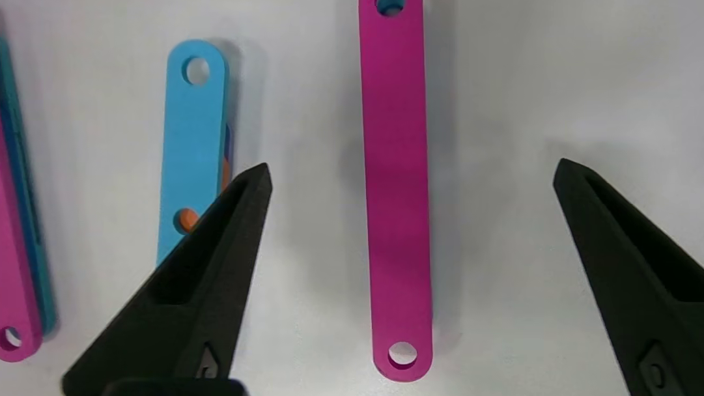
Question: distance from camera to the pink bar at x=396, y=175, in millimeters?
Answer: 133 millimeters

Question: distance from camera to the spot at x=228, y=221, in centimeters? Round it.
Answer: 11 centimeters

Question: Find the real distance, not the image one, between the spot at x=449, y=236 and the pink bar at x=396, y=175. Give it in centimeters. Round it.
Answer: 3 centimeters

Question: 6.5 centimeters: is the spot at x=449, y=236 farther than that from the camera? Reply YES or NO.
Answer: YES

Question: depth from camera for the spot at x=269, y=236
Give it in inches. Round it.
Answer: 6 inches

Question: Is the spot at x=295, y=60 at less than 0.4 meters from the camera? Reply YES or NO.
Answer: YES

